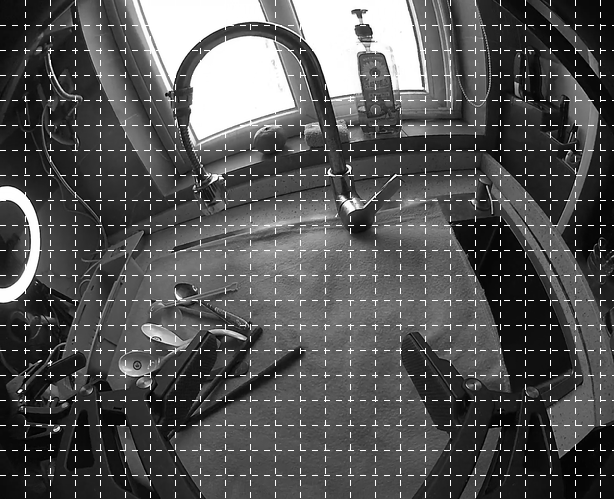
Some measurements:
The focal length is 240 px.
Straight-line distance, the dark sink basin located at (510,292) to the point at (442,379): 0.301 m.
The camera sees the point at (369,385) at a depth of 0.193 m.
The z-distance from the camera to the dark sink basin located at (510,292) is 0.248 m.
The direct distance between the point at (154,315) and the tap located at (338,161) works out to 0.370 m.
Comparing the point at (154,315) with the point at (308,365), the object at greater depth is the point at (154,315).
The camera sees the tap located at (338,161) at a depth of 0.305 m.
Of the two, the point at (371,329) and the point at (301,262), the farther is the point at (301,262).
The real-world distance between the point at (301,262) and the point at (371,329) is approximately 0.131 m.
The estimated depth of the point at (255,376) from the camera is 0.224 m.
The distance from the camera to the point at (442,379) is 0.069 m.
